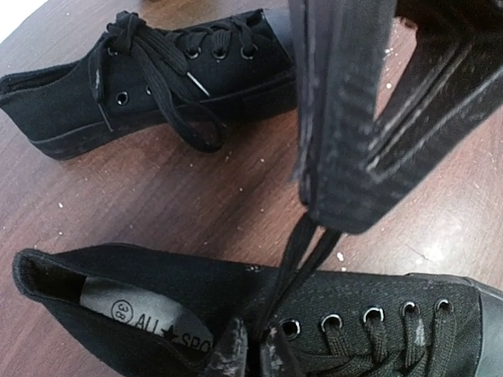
fingertip-to-shoe seen at column 214, row 72 lateral offset: Left: 2.3cm.
up/down move to align with the shoe seen at column 214, row 72 (tool frame): Up: 7.9cm.
jaw tips to the shoe seen at column 214, row 72 forward along the approach axis: 10.3cm.
